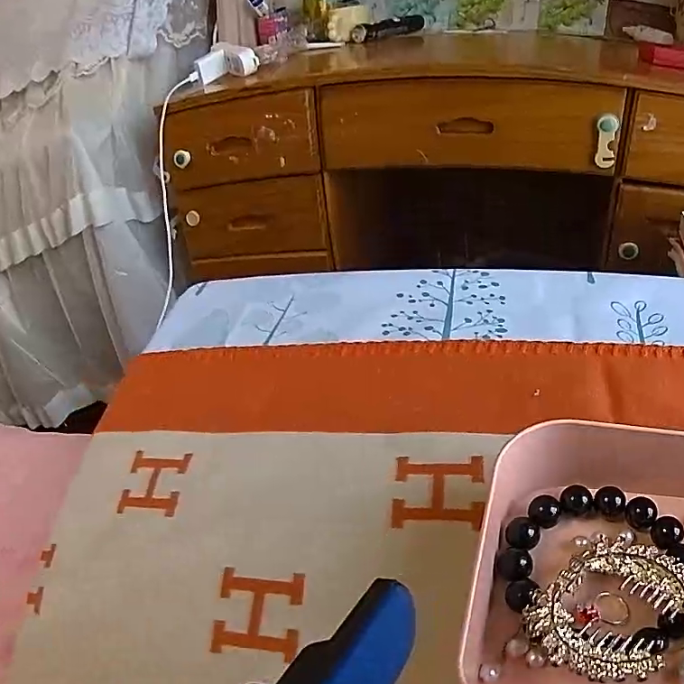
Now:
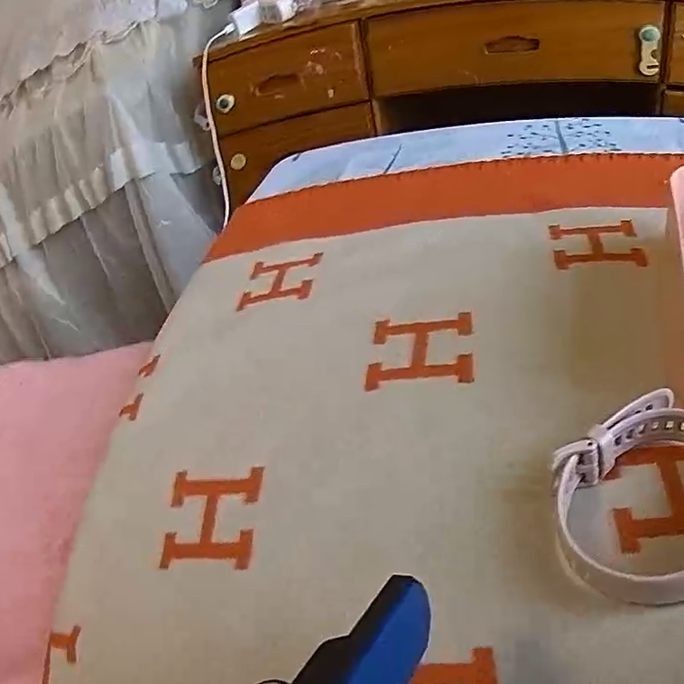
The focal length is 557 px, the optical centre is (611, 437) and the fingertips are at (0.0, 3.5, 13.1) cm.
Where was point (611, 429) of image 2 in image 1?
out of view
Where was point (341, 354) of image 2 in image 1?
[193, 601]
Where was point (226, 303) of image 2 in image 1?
[109, 499]
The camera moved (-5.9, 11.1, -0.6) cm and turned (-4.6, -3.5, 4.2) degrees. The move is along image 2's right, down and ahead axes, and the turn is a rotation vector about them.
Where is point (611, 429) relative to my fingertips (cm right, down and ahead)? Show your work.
Same point in image 1: out of view, so can't triangulate
Estimated depth ≈ 18.0 cm
Right of the camera = (x − centre x) × depth ÷ focal length = (611 − 611) × 18.0 ÷ 557 = 0.0 cm
Down from the camera = (y − centre y) × depth ÷ focal length = (429 − 437) × 18.0 ÷ 557 = -0.3 cm
Offset = (right, down, depth) − fingertips = (0.0, -0.3, 18.0) − (0.0, 3.5, 13.1) = (0.0, -3.8, 4.9) cm
Would closing now pinch that exact spot? no
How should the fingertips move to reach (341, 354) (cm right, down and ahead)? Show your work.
Same point in image 1: (193, 601)
Lens distortion: too large to triangulate
Estimated depth ≈ 22.1 cm
Right of the camera ≈ -11.8 cm
Down from the camera ≈ -3.7 cm
Offset = (right, down, depth) − fingertips = (-11.8, -3.7, 22.1) − (0.0, 3.5, 13.1) = (-11.8, -7.2, 9.0) cm
Would closing now pinch that exact spot? no
